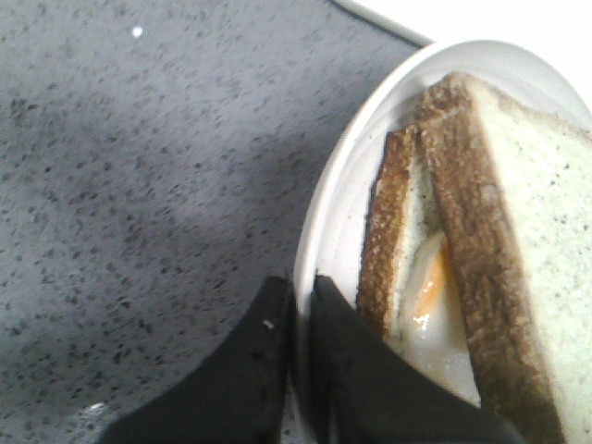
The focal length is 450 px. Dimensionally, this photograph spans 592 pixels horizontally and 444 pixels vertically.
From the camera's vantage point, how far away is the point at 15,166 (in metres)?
0.149

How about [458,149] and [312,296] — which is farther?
[458,149]

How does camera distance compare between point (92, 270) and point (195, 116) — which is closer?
point (92, 270)

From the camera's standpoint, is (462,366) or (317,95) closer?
(462,366)

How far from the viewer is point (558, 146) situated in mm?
158

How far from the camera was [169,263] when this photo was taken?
6.65 inches

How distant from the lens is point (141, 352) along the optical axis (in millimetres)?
161

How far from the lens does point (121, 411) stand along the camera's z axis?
156 mm

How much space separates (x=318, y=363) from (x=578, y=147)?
13.3 centimetres

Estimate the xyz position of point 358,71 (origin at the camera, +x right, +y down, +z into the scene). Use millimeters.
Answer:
(30, -63, 222)

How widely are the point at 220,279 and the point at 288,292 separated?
0.234 ft

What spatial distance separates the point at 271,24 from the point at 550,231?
0.138m

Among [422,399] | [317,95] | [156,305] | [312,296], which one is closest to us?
[422,399]

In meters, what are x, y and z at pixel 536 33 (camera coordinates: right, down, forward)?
(0.155, -0.108, 0.294)

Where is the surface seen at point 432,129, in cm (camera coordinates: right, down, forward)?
(4.5, -2.4, 14.9)

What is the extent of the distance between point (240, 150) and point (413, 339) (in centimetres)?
9.8

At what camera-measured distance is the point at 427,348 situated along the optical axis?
0.487 ft

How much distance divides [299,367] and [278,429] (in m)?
0.029

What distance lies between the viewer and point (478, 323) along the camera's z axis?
0.428 ft

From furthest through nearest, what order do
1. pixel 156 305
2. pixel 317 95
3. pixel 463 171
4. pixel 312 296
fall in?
pixel 317 95, pixel 156 305, pixel 463 171, pixel 312 296

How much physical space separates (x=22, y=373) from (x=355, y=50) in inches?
7.44

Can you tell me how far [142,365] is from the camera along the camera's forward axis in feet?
0.528

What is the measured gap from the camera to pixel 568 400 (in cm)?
12.2
